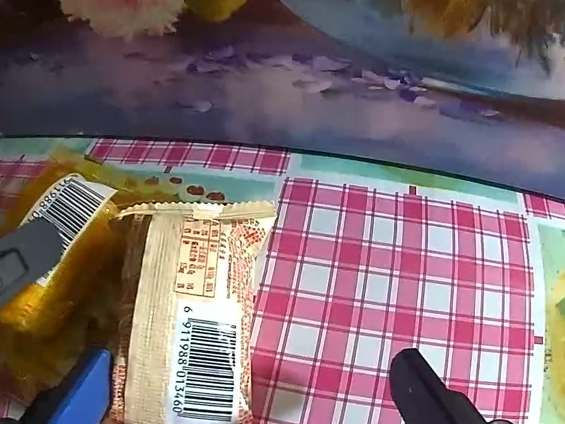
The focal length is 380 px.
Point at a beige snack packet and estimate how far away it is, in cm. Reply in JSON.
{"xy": [182, 392], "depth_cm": 10.9}
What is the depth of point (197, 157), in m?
0.199
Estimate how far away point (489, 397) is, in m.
0.120
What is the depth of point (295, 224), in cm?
17.0
